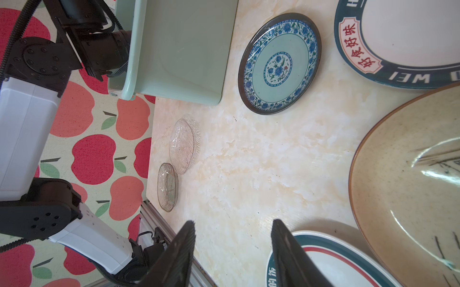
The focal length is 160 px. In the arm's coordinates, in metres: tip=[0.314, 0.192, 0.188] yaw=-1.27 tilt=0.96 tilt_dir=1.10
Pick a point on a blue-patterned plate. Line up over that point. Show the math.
Blue-patterned plate: at (280, 61)
Going straight down, the gripper lands at: (324, 190)
Error right in the picture ≈ -0.050 m
Error up in the picture ≈ 0.193 m
Picture right, in the arm's axes = (cos(yaw), sin(yaw)) = (cos(-1.27), sin(-1.27)) = (0.296, -0.955)
Picture up, in the arm's axes = (-sin(yaw), cos(yaw)) = (0.955, 0.296)
Move = error right × picture right + error up × picture up = -0.050 × (0.296, -0.955) + 0.193 × (0.955, 0.296) = (0.170, 0.105) m
New position = tip + move = (0.314, 0.192) + (0.170, 0.105) = (0.484, 0.297) m
Length of the move = √(0.170² + 0.105²) = 0.200 m
Lined up to begin with (within 0.02 m)? 0.200 ≥ 0.02, so no
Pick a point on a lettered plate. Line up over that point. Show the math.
Lettered plate: at (347, 267)
Going straight down, the gripper lands at: (324, 190)
Error right in the picture ≈ 0.017 m
Error up in the picture ≈ -0.085 m
Picture right, in the arm's axes = (cos(yaw), sin(yaw)) = (cos(-1.27), sin(-1.27)) = (0.296, -0.955)
Picture up, in the arm's axes = (-sin(yaw), cos(yaw)) = (0.955, 0.296)
Move = error right × picture right + error up × picture up = 0.017 × (0.296, -0.955) + (-0.085) × (0.955, 0.296) = (-0.076, -0.041) m
New position = tip + move = (0.314, 0.192) + (-0.076, -0.041) = (0.238, 0.151) m
Length of the move = √((-0.076)² + (-0.041)²) = 0.086 m
Lined up to begin with (within 0.02 m)? 0.086 ≥ 0.02, so no
